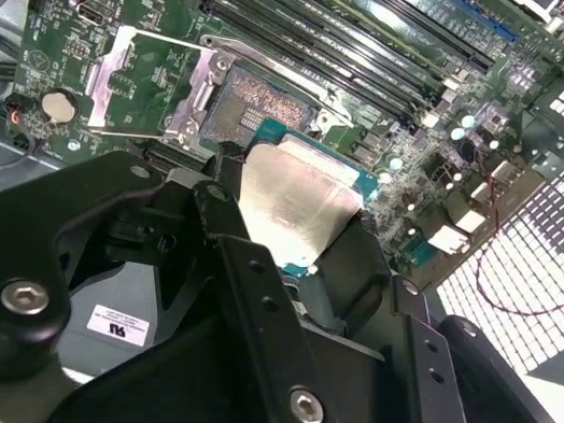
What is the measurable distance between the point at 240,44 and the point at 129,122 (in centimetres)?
8.8

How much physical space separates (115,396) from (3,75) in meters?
0.279

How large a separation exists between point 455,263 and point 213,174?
0.731 feet

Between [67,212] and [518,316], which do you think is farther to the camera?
[518,316]

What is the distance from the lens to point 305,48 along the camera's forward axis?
24.7 centimetres

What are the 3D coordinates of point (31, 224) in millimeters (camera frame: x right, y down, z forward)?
(-42, 2, 70)

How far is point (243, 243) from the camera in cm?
9.1

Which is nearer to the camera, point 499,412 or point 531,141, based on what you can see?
point 499,412

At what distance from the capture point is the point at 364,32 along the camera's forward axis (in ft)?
0.793

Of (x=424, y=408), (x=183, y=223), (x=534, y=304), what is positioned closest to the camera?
(x=424, y=408)

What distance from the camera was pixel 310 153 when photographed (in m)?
0.135

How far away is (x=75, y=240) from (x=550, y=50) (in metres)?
0.214

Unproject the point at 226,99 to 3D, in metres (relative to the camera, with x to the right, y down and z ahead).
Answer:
(-0.034, -0.068, 0.259)

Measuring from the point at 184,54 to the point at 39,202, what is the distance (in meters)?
0.196

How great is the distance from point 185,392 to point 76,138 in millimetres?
257

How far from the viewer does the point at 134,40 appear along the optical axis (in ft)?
0.801

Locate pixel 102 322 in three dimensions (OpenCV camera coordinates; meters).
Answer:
(-0.093, 0.057, 0.215)

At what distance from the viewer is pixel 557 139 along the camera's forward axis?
0.851ft

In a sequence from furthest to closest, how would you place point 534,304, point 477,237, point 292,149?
point 477,237
point 534,304
point 292,149

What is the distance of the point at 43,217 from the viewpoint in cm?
7.2

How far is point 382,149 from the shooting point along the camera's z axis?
284mm

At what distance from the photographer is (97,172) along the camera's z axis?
0.302 feet
